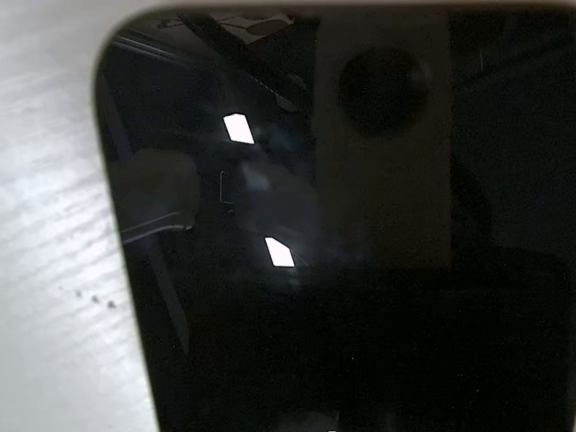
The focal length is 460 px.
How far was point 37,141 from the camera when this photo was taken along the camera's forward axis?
0.280 ft

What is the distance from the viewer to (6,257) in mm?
91

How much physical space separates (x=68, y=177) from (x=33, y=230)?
12 mm

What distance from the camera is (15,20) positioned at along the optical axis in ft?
0.26

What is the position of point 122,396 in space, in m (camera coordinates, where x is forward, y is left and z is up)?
(0.103, 0.035, -0.038)

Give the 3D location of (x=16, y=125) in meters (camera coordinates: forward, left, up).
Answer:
(0.084, 0.042, 0.013)

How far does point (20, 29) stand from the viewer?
3.15 inches

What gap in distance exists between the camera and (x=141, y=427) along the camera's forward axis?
106 mm

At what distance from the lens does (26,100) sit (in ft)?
0.27

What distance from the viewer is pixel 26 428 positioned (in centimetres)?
10.4

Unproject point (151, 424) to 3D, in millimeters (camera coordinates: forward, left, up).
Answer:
(106, 30, -45)

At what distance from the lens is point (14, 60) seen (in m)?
0.08

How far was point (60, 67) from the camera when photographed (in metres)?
0.08
